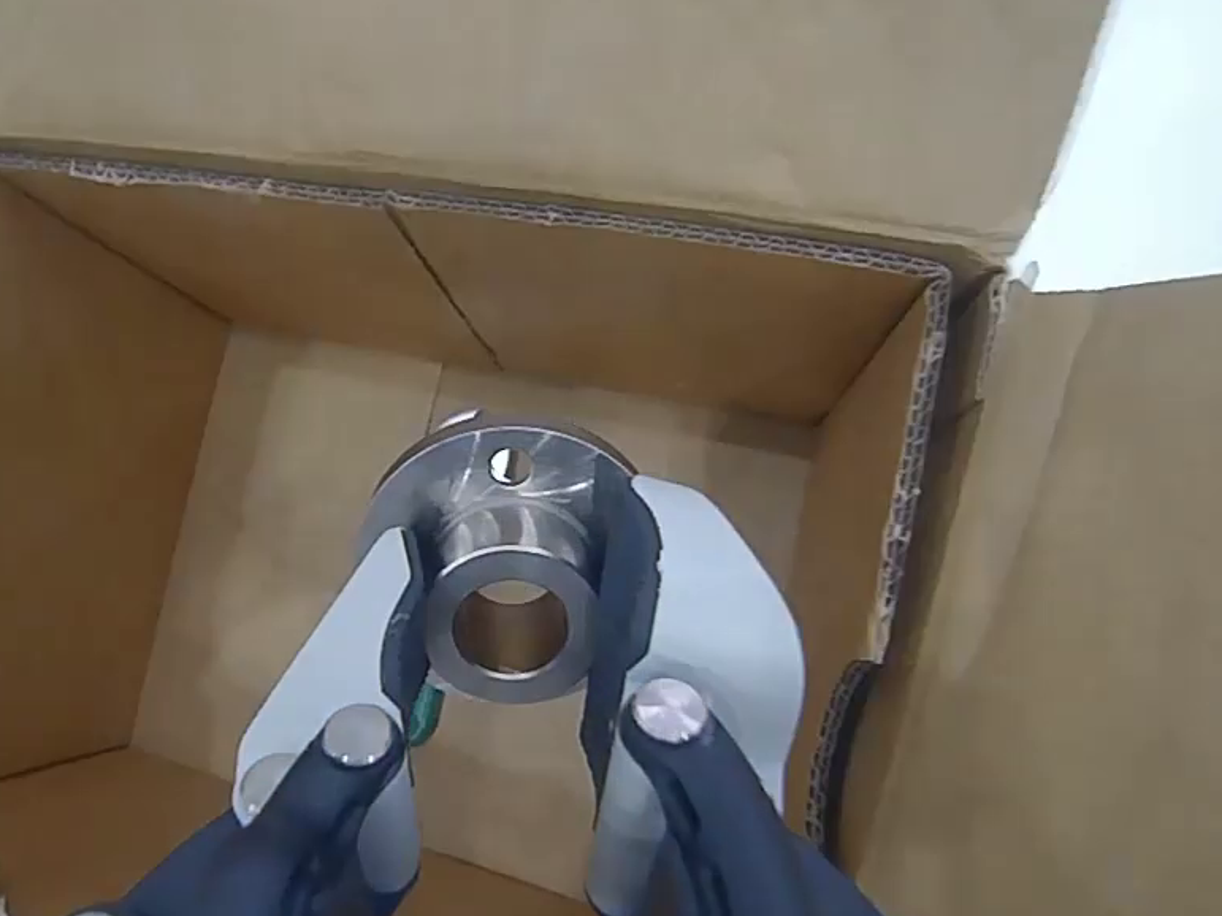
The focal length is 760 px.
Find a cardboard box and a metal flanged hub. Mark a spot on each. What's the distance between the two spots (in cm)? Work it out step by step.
Cardboard box: at (652, 95), depth ≈ 16.1 cm
Metal flanged hub: at (496, 503), depth ≈ 13.0 cm
Offset in the image plane ≈ 9.6 cm
Depth offset = 16.1 − 13.0 = 3.1 cm
Distance = √(offset in the image plane² + depth offset²) = √(9.6² + 3.1²) = 10.1 cm
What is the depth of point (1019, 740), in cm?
14.8
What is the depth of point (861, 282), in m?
0.176
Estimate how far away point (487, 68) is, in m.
0.169
